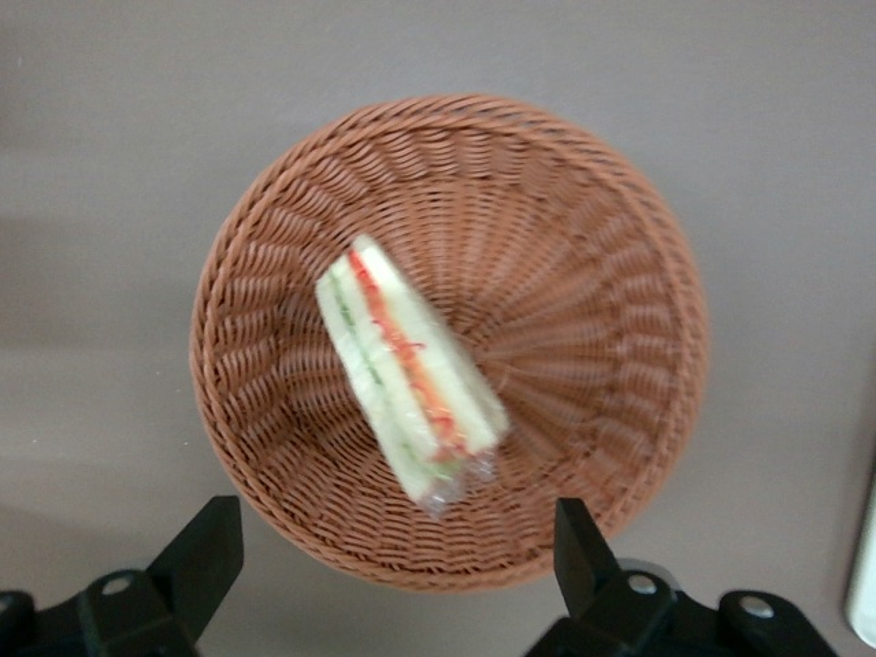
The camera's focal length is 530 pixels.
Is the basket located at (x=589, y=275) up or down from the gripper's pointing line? up
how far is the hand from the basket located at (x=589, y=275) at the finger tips 0.220 m
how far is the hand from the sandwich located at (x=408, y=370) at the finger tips 0.100 m
